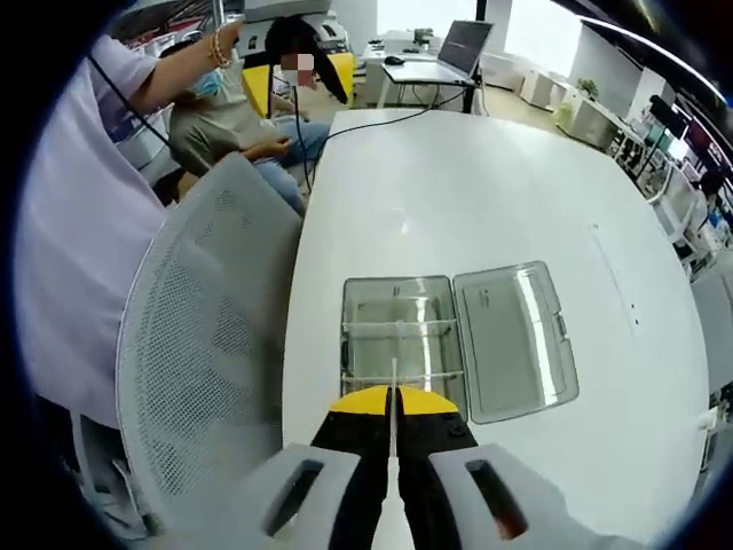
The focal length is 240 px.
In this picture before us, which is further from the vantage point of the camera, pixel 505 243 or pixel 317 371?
pixel 505 243

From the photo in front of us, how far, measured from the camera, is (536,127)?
2.368m

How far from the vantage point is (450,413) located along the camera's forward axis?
0.083 meters

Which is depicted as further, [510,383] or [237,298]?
[237,298]

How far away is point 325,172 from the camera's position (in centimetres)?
43.4

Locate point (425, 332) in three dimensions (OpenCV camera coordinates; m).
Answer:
(0.047, 0.062, 0.277)

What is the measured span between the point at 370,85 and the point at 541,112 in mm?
3188

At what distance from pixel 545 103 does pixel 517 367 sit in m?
5.060

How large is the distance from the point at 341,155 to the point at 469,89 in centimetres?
66.4

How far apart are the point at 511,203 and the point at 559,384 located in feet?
1.106

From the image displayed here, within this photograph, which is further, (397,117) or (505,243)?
(397,117)

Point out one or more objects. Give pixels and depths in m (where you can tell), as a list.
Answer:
- divider (394,397)
- clear box (397,336)
- mesh-backed chair (206,345)
- white counter (458,194): 0.403 m

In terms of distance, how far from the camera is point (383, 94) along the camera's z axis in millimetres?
1736

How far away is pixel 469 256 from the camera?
1.099ft

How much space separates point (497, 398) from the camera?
0.644ft

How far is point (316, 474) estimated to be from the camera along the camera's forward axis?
5.2 cm

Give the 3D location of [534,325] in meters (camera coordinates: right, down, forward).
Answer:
(0.158, 0.049, 0.219)

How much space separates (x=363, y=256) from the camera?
0.333 meters
